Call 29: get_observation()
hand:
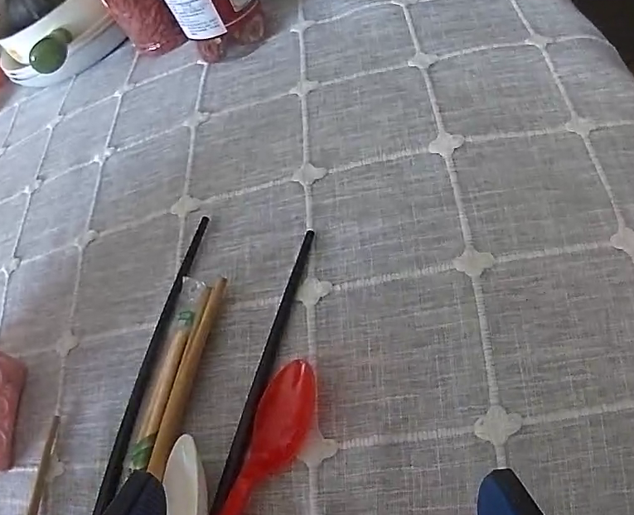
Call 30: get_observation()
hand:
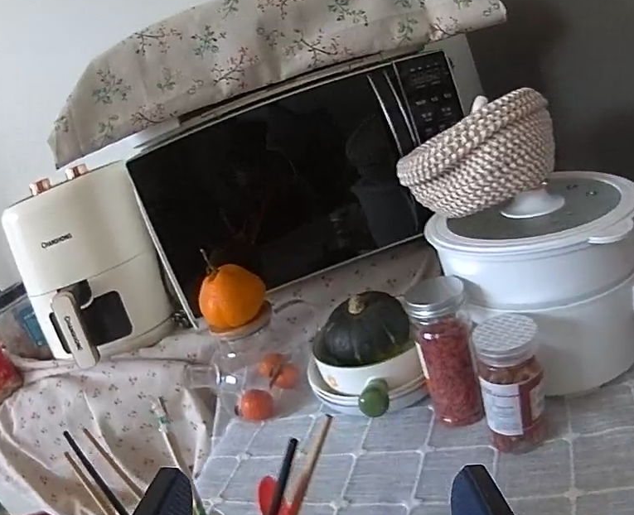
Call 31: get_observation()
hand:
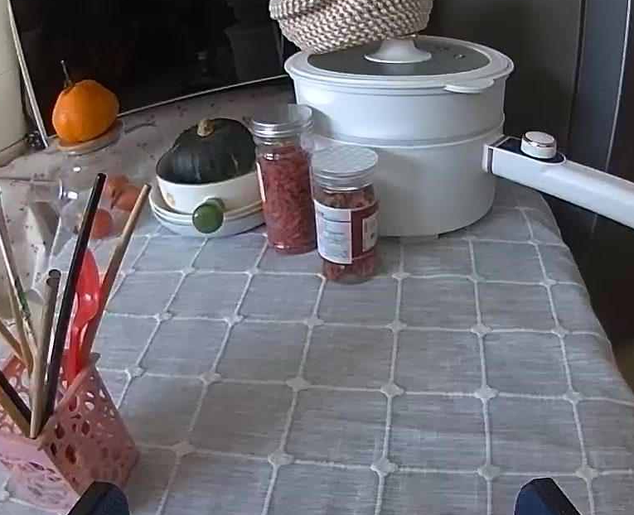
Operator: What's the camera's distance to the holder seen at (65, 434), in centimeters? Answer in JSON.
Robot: {"value_cm": 26.3}
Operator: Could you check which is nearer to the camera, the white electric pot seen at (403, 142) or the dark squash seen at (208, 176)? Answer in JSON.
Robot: {"value": "white electric pot"}
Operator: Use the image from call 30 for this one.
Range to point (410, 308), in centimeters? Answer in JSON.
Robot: {"value_cm": 46.3}
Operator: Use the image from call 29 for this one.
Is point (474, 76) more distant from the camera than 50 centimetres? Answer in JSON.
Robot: {"value": false}
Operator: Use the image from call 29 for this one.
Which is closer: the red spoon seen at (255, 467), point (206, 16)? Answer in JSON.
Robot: {"value": "red spoon seen at (255, 467)"}
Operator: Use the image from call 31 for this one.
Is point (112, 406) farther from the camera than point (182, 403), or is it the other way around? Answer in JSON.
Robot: {"value": "point (182, 403)"}
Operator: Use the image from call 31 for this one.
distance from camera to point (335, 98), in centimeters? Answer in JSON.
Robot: {"value_cm": 45.6}
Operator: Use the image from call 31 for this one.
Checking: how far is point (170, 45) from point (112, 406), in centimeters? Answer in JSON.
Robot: {"value_cm": 49.5}
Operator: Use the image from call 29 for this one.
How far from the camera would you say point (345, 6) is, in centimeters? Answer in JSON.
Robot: {"value_cm": 33.3}
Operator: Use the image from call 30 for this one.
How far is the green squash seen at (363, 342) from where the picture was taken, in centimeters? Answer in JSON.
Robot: {"value_cm": 55.0}
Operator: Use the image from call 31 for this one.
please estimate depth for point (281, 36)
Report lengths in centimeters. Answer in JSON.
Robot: {"value_cm": 66.5}
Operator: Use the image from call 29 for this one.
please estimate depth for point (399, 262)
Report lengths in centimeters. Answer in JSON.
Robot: {"value_cm": 22.3}
